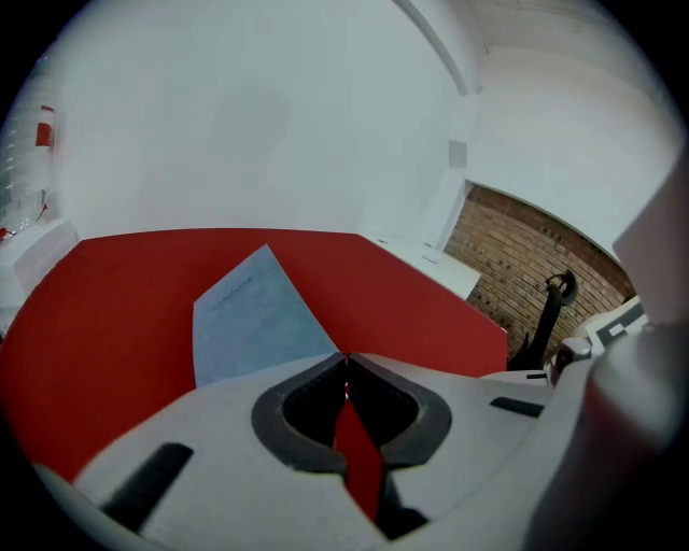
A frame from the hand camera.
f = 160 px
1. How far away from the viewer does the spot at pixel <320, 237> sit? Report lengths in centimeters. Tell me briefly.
Looks like 64.1 centimetres.
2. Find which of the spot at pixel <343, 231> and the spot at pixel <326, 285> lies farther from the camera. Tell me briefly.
The spot at pixel <343, 231>, I'd say.
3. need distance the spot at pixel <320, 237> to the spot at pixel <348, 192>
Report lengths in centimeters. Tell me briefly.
About 26.2 centimetres apart.
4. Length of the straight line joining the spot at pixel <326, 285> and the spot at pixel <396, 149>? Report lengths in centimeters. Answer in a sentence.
I'd say 82.9 centimetres.
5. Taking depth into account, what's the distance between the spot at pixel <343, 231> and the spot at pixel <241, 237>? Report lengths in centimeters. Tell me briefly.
Around 49.1 centimetres.
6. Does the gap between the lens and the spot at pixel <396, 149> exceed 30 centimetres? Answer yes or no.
Yes
